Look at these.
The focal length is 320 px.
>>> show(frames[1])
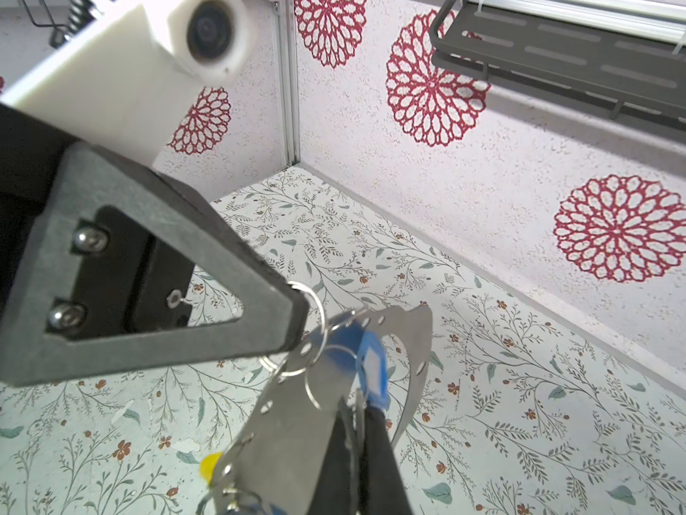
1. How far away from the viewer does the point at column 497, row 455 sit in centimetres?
40.3
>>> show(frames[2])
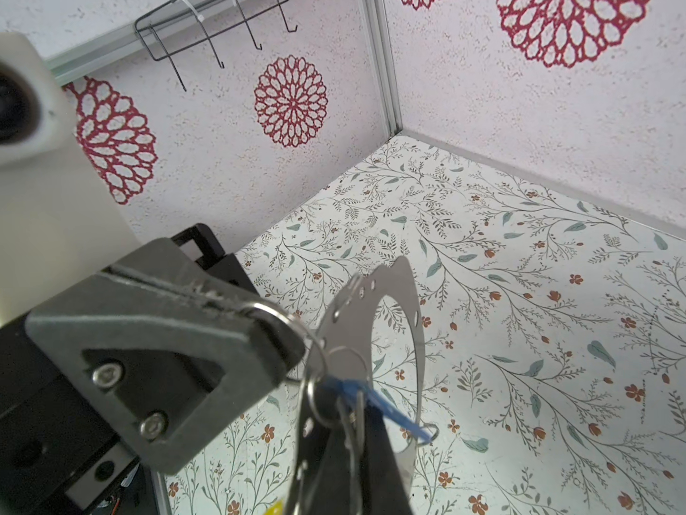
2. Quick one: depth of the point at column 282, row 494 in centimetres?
37.8
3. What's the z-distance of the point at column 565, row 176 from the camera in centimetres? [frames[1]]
48.0
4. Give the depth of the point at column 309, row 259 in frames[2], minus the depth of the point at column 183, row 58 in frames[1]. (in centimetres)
48.8
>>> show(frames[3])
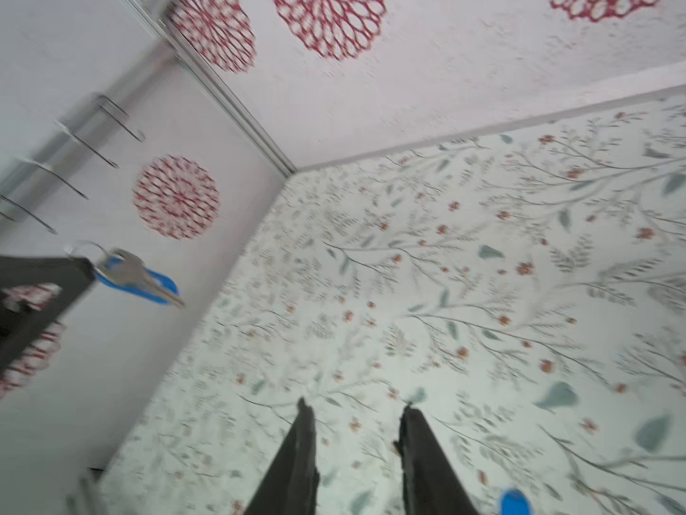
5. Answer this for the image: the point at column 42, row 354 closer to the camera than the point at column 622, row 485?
no
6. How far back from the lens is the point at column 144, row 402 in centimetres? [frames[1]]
43.9
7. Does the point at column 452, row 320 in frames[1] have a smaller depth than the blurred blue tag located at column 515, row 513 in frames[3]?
no
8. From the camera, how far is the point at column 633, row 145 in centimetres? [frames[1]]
40.5
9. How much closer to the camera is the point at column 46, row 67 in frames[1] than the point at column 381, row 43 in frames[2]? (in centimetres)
59.6
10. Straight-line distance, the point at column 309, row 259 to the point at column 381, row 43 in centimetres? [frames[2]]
48.9
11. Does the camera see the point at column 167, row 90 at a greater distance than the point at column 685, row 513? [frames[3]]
yes
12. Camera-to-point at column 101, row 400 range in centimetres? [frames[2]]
10.4
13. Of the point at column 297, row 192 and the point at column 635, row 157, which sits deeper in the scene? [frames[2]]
point at column 297, row 192
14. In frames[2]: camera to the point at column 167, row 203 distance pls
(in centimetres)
63.3
